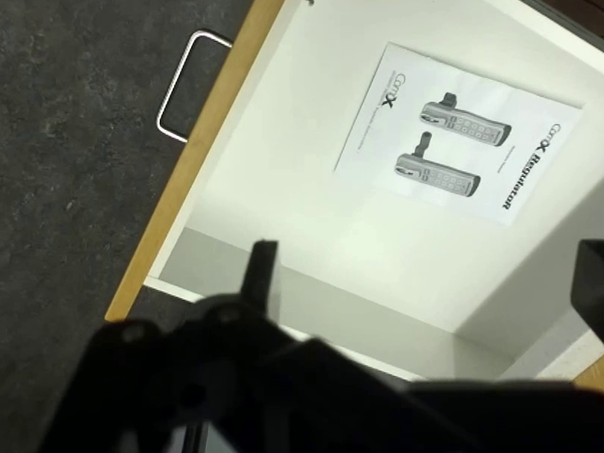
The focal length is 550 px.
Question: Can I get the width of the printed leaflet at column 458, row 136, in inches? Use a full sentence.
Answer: The width of the printed leaflet at column 458, row 136 is 7.7 inches.

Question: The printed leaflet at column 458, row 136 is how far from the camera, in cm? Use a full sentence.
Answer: The z-distance from the camera to the printed leaflet at column 458, row 136 is 52.2 centimeters.

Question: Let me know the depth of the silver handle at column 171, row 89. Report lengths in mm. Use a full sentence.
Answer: From where the picture was taken, the silver handle at column 171, row 89 is about 1251 millimeters away.

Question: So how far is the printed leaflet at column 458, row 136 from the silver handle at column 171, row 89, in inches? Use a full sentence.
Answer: The straight-line distance between the printed leaflet at column 458, row 136 and the silver handle at column 171, row 89 is 34.8 inches.

